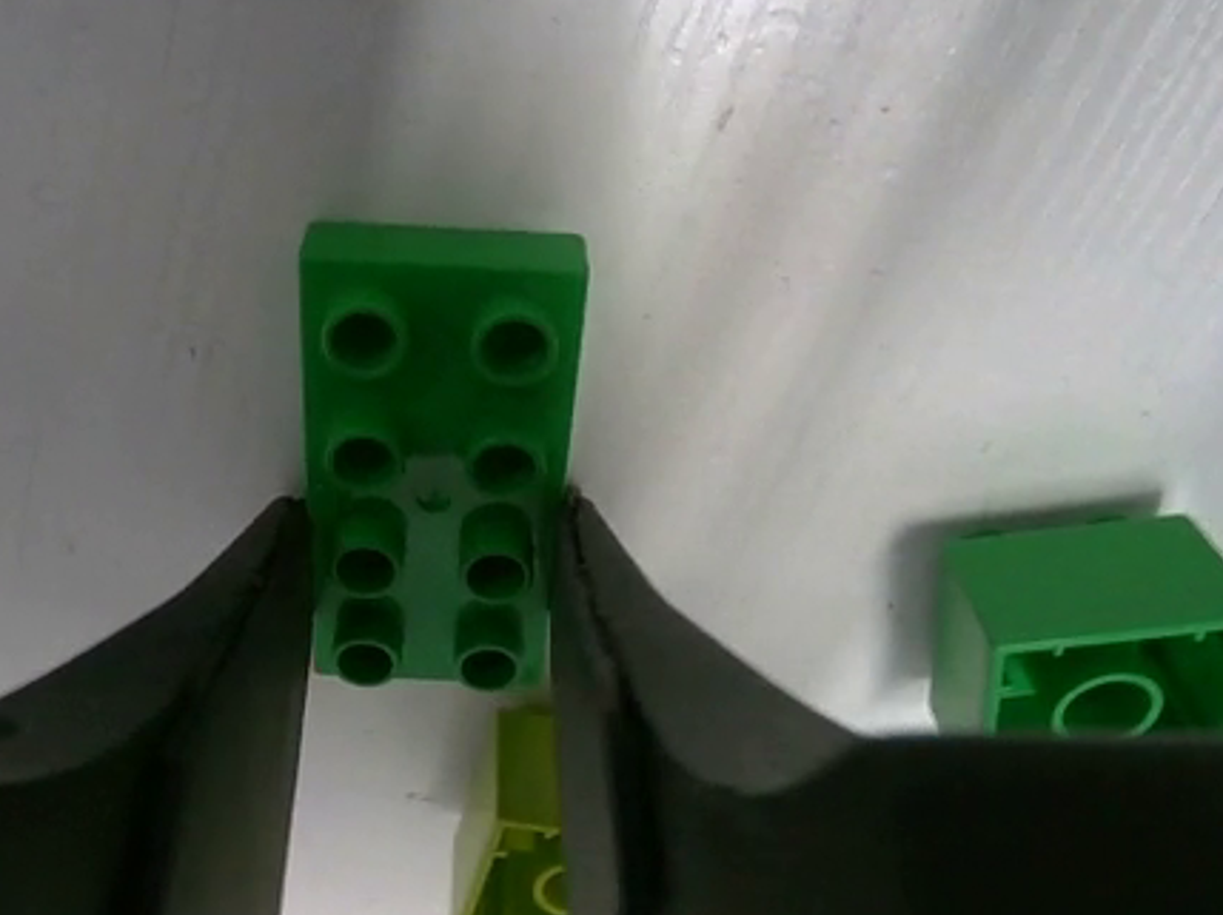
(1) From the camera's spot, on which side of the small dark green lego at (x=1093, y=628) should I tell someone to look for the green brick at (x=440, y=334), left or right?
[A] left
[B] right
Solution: A
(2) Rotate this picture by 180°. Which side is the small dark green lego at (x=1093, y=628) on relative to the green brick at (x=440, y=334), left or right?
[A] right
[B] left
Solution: B
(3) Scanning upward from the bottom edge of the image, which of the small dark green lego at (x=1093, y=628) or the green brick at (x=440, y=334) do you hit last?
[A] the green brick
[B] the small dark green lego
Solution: A
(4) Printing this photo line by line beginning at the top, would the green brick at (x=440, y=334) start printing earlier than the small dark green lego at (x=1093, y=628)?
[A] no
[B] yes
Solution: B
